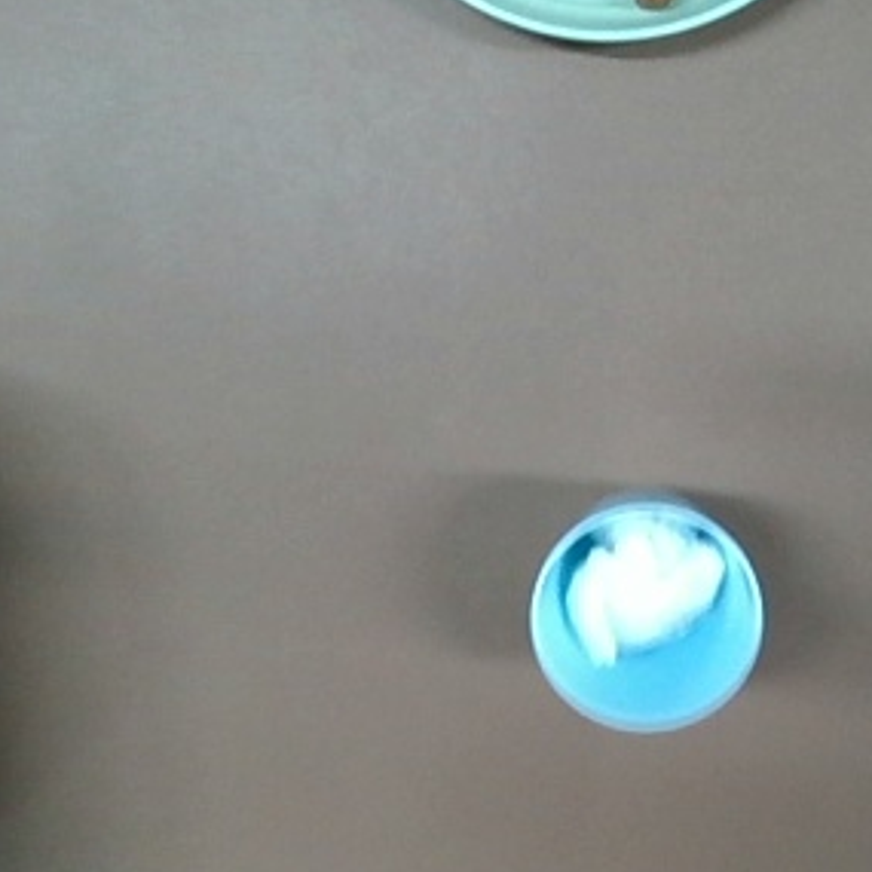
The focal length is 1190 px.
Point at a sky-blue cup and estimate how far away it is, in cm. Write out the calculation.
Position in the image: (662, 683)
Opposite edges: (565, 536), (729, 700)
Apparent size = sqrt((729 - 565)**2 + (700 - 536)**2) = 232 px
Real size ~ 8.7 cm
Depth = focal length * real size / apparent size = 1190 * 8.7 / 232 = 44.6 cm
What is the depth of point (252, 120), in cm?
43.2
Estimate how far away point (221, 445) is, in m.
0.466
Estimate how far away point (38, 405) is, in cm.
46.3
